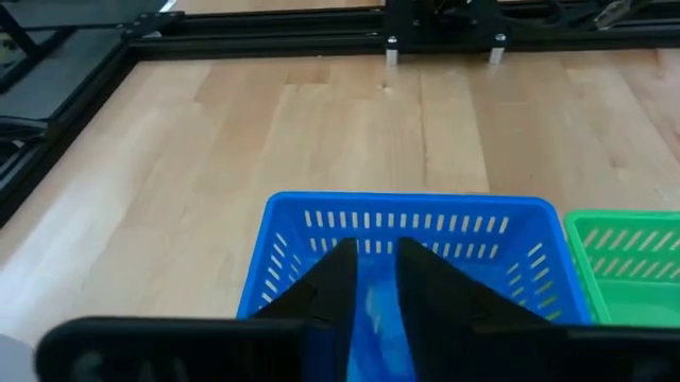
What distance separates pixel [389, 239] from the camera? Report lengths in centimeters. ~21.1 cm
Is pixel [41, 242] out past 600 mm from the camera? Nope
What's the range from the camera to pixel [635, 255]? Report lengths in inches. ~7.3 in
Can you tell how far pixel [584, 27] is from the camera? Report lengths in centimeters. ~33.5 cm
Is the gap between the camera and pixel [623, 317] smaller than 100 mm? Nope
